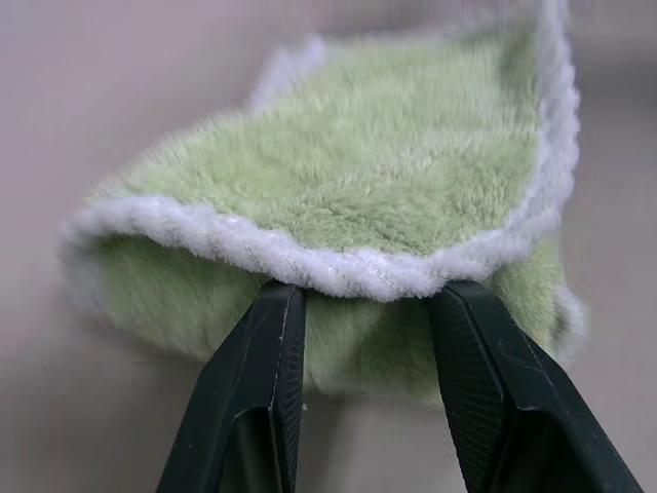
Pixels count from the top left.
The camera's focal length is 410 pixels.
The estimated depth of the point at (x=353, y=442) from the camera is 10 cm.
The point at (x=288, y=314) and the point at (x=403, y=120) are 9 cm apart.
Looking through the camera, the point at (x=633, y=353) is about 12 cm away.
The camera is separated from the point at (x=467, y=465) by 7 cm.
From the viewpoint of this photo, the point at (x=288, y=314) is 8 cm away.
